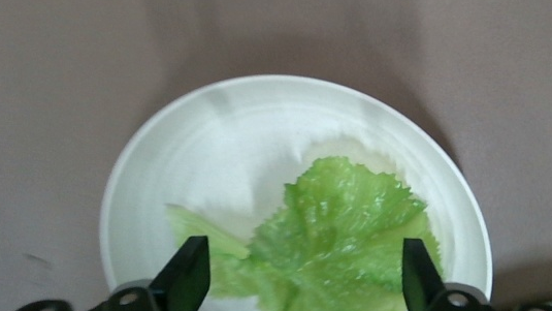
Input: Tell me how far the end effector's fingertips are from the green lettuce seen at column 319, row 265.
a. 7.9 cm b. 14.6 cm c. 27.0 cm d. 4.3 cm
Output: a. 7.9 cm
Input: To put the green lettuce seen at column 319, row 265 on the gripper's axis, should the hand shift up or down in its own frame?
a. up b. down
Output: b. down
